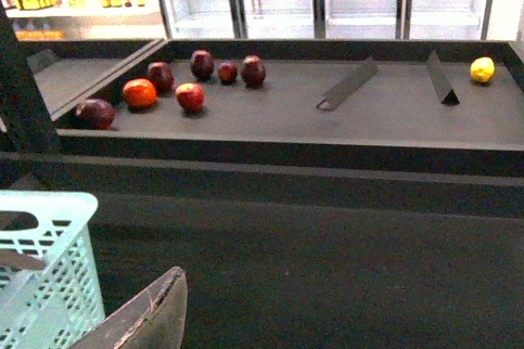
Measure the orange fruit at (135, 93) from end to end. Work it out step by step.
Real span ≈ 8.3 cm
Edges: (123, 93), (156, 93)
Apparent span = 156 - 123 = 33 px
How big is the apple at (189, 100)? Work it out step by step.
Real span ≈ 6.9 cm
Edges: (189, 83), (189, 111)
Apparent span = 111 - 83 = 28 px
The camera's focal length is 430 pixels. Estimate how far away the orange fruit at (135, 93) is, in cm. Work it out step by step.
Distance from the camera = focal length · real span / apparent span = 430 · 8.3 / 33 = 108.2 cm
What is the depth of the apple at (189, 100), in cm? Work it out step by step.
Distance from the camera = focal length · real span / apparent span = 430 · 6.9 / 28 = 106.0 cm
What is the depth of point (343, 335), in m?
0.55
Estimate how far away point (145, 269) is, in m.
0.65
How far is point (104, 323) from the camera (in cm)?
7.7
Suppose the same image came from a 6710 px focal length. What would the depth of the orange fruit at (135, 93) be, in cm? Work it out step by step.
Distance from the camera = focal length · real span / apparent span = 6710 · 8.3 / 33 = 1687.7 cm
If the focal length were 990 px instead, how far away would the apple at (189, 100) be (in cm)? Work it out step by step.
Distance from the camera = focal length · real span / apparent span = 990 · 6.9 / 28 = 244.0 cm
